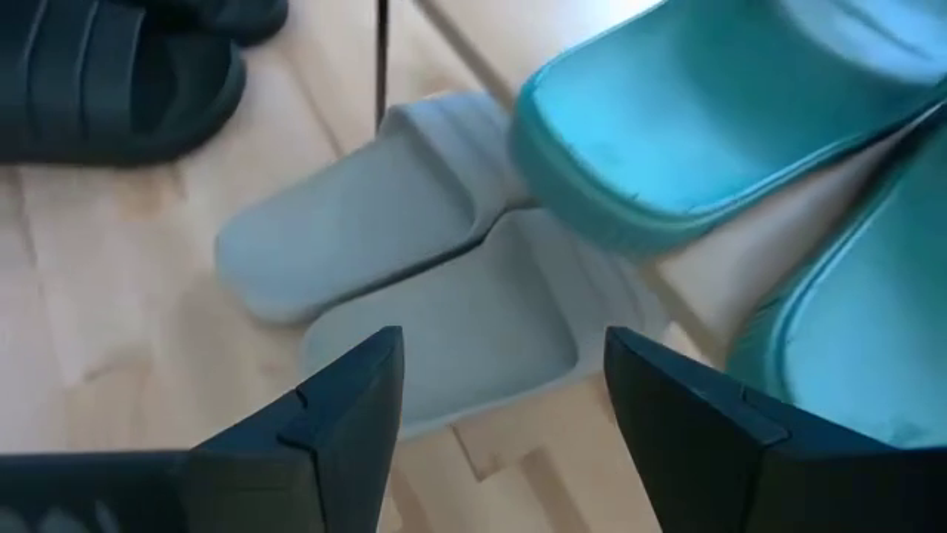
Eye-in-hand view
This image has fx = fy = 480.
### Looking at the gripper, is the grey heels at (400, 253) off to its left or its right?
Left.

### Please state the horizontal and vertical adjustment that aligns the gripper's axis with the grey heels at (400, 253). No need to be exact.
Left: 5 cm / down: 4 cm.

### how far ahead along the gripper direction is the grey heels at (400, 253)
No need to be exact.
17 cm.

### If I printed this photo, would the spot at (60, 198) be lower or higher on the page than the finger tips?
Higher.

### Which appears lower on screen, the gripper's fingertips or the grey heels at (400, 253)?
The gripper's fingertips.

